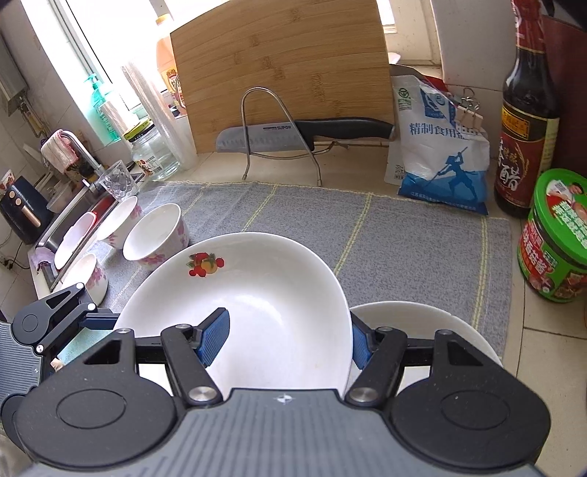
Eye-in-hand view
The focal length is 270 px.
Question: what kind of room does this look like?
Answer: it looks like a kitchen, with a counter and a sink area off to the left.

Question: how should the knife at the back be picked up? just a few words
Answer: by its black handle, avoiding the blade

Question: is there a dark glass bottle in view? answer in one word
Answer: yes

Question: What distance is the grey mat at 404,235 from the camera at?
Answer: About 0.273 metres.

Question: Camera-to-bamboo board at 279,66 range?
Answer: Roughly 0.315 metres from the viewpoint.

